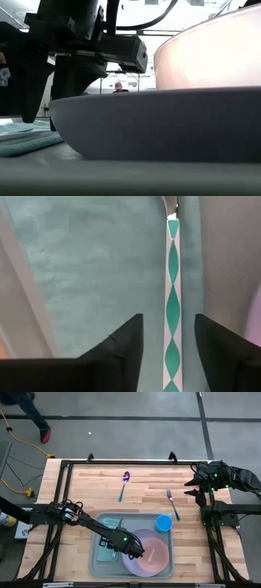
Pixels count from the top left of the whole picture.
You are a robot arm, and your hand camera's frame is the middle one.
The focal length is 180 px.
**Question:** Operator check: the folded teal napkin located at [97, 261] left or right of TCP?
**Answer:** left

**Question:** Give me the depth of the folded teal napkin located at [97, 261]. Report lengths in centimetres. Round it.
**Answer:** 12

